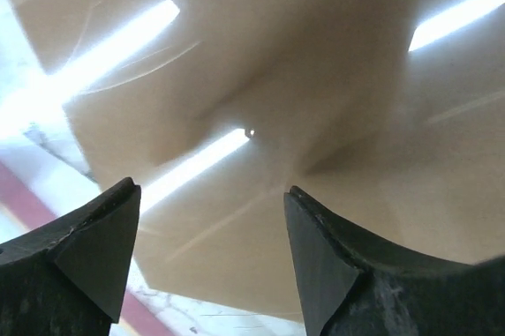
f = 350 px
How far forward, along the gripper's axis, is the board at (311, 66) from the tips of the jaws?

Approx. 2.6 cm.

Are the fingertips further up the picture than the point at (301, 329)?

Yes.

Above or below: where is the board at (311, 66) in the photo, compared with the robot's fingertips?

Above.

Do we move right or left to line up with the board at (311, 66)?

Right.

